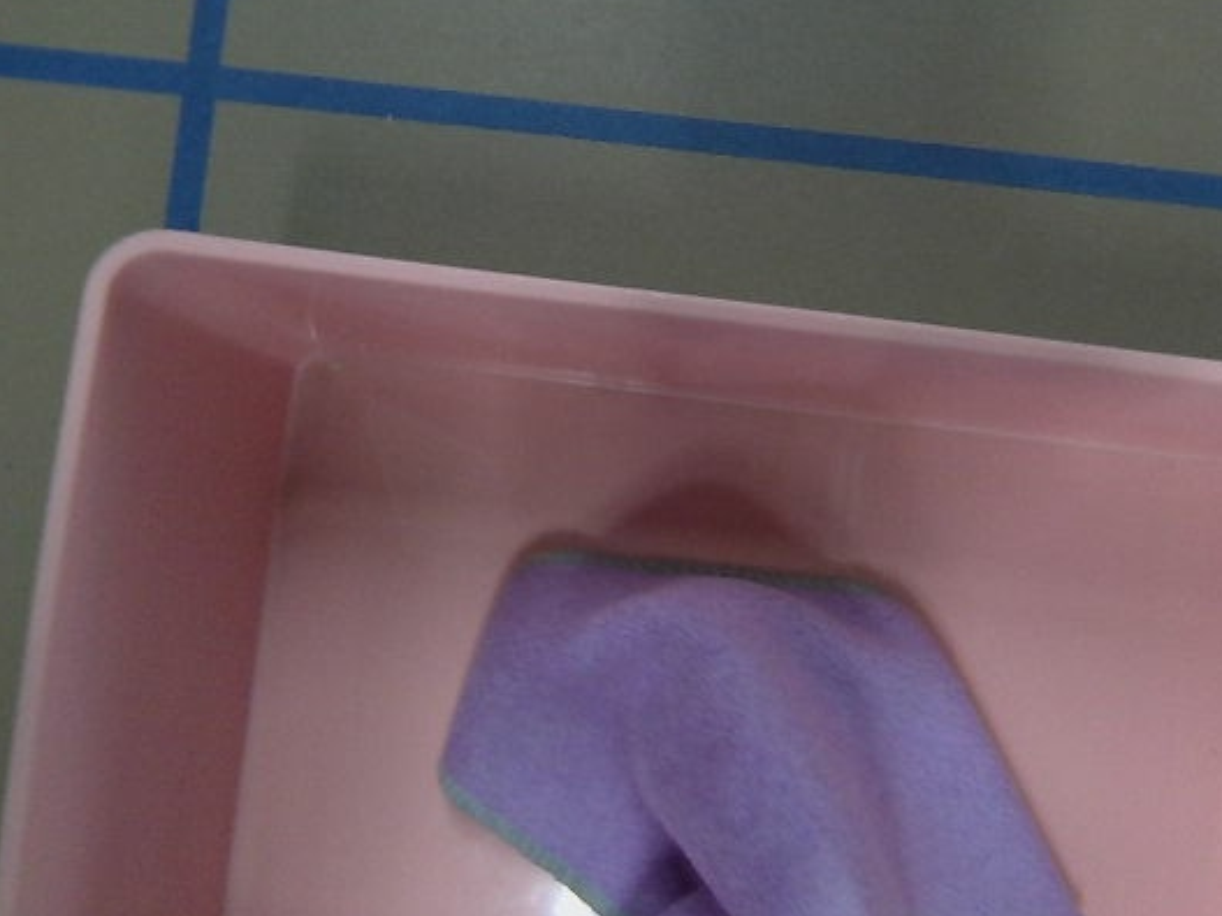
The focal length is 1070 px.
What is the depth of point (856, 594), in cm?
30.8
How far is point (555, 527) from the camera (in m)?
0.31
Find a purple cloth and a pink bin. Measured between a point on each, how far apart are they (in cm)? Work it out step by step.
Purple cloth: pixel (759, 743), depth ≈ 24.4 cm
Pink bin: pixel (179, 627), depth ≈ 25.9 cm
Difference across the image ≈ 14.1 cm
Depth difference = 25.9 − 24.4 = 1.5 cm
Straight-line distance = √(difference across the image² + depth difference²) = √(14.1² + 1.5²) = 14.2 cm
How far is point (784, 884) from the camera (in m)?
0.23
